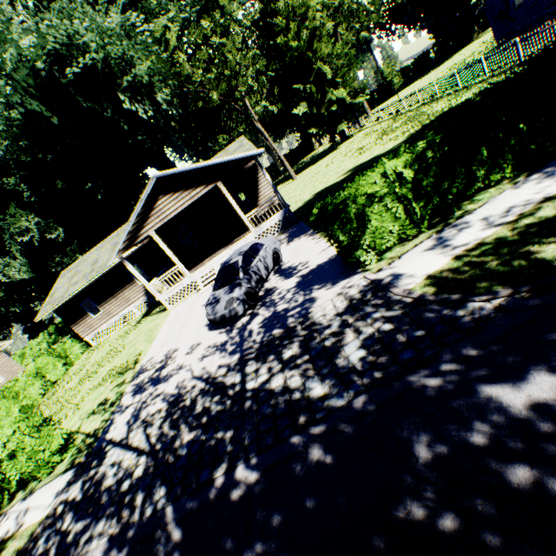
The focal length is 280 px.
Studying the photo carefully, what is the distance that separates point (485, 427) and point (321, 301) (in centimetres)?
480

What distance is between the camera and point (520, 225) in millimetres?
5473

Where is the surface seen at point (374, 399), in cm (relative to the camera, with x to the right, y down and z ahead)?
(153, 191, 439)

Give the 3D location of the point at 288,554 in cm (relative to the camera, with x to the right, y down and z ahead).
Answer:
(13, 339, 341)

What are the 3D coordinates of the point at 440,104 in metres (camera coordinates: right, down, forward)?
(11.65, -12.39, 19.88)

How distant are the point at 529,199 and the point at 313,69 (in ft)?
122

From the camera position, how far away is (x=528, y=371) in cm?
348

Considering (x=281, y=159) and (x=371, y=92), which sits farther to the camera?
(x=371, y=92)

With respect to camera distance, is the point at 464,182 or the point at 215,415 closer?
the point at 215,415

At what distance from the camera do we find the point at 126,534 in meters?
5.16

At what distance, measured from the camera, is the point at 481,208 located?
22.0ft

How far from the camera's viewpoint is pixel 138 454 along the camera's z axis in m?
6.94

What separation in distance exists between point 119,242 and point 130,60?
20.4m

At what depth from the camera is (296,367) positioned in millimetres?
6039

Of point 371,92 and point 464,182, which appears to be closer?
point 464,182

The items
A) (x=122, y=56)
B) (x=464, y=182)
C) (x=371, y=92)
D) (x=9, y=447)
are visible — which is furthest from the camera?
(x=371, y=92)

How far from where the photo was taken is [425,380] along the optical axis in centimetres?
415

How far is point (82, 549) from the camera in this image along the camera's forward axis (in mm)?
5512

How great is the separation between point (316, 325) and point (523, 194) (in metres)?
5.51

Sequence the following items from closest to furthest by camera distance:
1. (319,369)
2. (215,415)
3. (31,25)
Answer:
(319,369) → (215,415) → (31,25)

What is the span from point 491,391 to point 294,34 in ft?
133

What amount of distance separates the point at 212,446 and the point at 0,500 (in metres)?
9.10

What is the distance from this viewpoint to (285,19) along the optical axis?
30.2 meters
